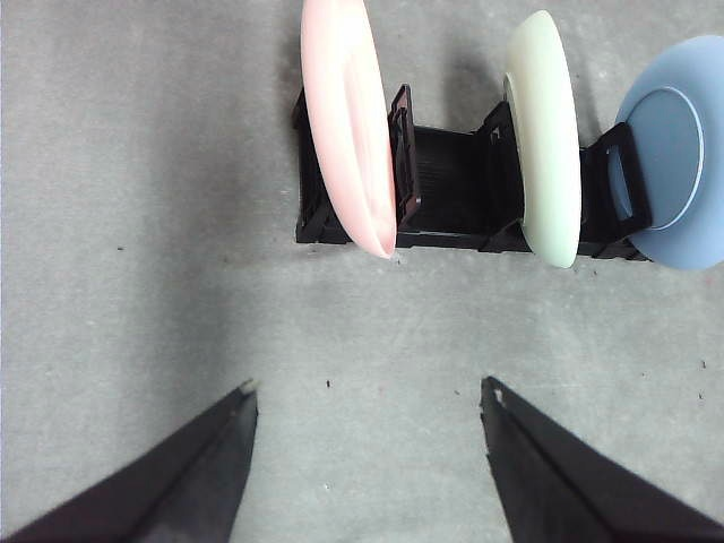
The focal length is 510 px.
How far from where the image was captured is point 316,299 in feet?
1.331

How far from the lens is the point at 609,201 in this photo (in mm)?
506

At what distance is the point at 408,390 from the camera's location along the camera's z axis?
0.409 m

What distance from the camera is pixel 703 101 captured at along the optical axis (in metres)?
0.405

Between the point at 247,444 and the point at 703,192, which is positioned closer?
the point at 247,444

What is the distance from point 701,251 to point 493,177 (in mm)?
178

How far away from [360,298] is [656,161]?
11.23 inches

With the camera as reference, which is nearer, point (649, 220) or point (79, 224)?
point (79, 224)

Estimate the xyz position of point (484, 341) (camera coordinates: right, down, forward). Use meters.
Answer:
(0.099, 0.060, 0.444)

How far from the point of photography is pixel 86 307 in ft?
1.148

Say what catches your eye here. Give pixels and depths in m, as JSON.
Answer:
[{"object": "rack", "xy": [447, 194], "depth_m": 0.468}, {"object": "pink plate", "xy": [346, 118], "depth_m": 0.280}]

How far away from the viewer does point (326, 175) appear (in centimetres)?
28.9

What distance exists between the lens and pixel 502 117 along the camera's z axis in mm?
432

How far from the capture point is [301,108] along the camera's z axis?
42.3 centimetres

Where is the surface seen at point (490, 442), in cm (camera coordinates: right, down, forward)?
(2.6, 3.7, 11.2)

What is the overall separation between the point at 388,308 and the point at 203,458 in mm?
337

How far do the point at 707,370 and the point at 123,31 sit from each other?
0.624 m
